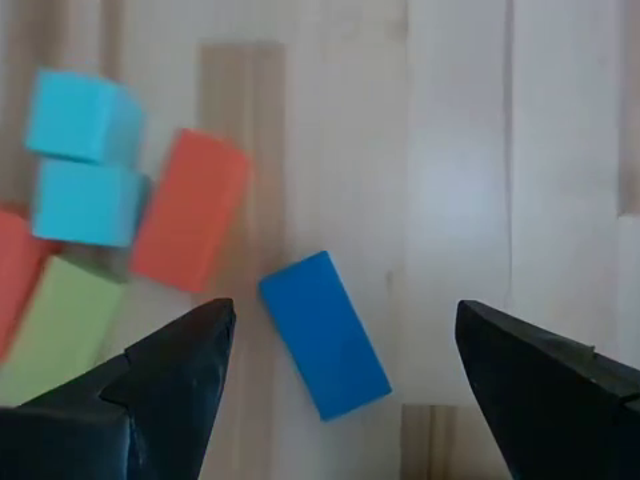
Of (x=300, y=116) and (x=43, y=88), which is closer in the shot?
(x=43, y=88)

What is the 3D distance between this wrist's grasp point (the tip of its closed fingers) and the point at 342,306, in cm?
5.8

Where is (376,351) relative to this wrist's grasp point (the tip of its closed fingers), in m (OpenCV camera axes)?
(0.017, 0.027, 0.071)

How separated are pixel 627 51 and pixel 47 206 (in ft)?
0.784

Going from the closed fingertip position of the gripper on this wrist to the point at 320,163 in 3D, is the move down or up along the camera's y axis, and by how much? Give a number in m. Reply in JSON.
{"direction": "up", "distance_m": 0.052}

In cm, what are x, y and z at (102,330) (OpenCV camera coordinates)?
(-8.7, 3.6, 16.7)

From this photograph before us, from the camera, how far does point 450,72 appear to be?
184 mm

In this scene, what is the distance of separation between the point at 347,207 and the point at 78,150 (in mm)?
106

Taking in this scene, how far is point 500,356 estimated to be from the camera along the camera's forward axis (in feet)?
0.279

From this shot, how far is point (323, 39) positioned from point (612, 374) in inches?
6.50

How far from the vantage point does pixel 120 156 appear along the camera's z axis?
0.555ft

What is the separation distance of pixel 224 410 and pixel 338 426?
0.048 metres

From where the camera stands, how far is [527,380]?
0.252ft

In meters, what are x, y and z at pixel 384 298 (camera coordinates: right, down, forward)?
(0.027, 0.024, 0.181)

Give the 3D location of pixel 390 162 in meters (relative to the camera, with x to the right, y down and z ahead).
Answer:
(0.029, -0.033, 0.183)

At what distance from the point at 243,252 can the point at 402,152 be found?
7.9cm

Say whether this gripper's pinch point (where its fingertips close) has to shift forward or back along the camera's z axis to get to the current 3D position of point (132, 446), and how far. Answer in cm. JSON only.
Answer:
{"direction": "back", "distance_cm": 5.0}

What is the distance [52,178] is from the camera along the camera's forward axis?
0.499ft

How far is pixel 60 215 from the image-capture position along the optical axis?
5.97 inches

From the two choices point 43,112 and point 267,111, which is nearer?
point 43,112

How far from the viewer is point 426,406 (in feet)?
0.587

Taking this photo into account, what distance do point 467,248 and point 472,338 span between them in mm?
91

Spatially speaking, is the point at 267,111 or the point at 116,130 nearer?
the point at 116,130

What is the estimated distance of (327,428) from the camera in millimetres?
179

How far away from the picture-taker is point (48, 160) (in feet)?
0.501
